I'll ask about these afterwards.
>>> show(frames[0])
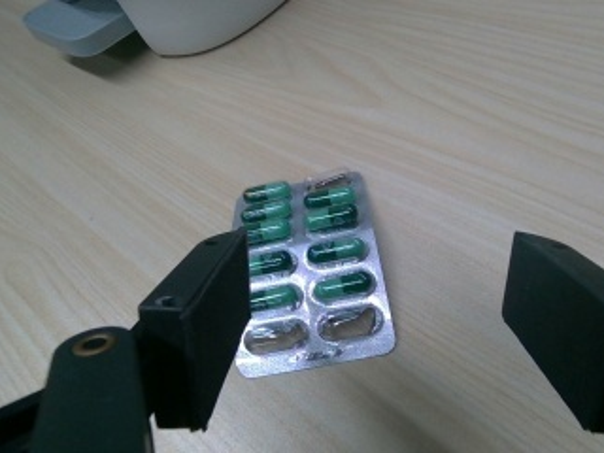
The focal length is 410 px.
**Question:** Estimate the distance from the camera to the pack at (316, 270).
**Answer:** 14.8 centimeters

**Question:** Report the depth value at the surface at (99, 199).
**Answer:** 20.8 centimeters

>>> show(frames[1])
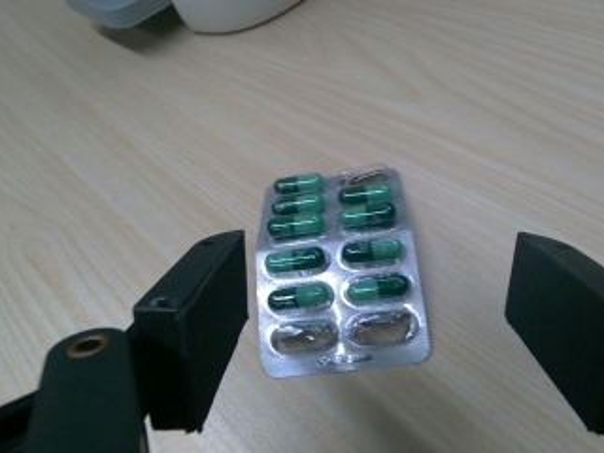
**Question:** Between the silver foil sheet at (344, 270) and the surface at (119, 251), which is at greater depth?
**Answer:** the surface at (119, 251)

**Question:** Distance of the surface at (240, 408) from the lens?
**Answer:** 13.6 centimeters

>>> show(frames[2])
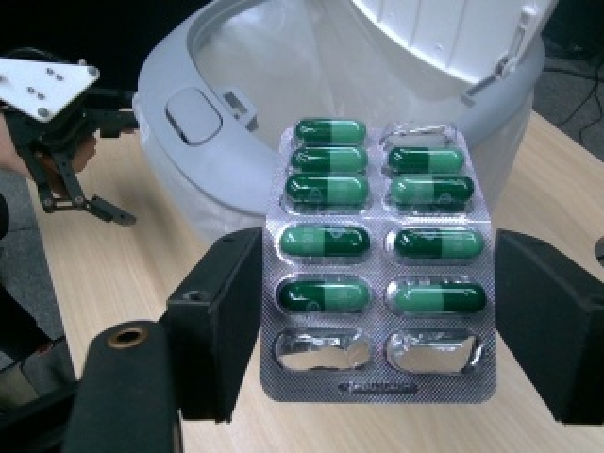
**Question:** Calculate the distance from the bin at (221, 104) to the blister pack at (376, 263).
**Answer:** 14.9 centimeters

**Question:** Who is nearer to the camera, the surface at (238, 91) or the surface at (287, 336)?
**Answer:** the surface at (287, 336)

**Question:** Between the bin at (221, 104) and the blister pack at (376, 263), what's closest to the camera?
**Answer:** the blister pack

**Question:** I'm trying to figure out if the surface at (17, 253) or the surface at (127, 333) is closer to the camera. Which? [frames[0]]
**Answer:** the surface at (127, 333)

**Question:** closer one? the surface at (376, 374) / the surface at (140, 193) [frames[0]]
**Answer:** the surface at (376, 374)

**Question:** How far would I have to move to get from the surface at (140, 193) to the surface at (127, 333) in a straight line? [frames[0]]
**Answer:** 14.7 centimeters

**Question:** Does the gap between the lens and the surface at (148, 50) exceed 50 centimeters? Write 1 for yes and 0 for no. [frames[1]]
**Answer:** 0

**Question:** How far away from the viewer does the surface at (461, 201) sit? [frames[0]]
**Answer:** 16.3 centimeters

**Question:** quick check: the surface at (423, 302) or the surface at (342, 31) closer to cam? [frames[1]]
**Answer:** the surface at (423, 302)

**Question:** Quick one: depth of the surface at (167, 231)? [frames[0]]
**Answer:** 18.8 centimeters

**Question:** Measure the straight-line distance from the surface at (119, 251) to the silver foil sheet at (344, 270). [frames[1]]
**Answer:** 9.9 centimeters

